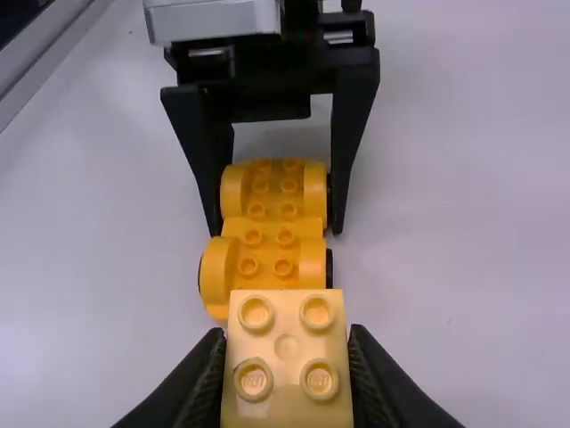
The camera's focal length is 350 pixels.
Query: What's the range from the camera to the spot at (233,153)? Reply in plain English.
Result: Looks like 9.5 inches.
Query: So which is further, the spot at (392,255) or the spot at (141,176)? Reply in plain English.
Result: The spot at (141,176) sits farther back.
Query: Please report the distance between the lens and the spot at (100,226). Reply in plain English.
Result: The spot at (100,226) sits about 8.5 inches away.
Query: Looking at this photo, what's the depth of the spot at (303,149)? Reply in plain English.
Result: Estimated at 9.3 inches.
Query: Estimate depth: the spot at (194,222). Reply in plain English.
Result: Estimated at 8.3 inches.
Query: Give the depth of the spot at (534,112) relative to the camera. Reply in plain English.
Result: About 9.3 inches.
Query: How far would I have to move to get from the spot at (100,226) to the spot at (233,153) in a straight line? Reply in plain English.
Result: Straight line: 3.8 inches.
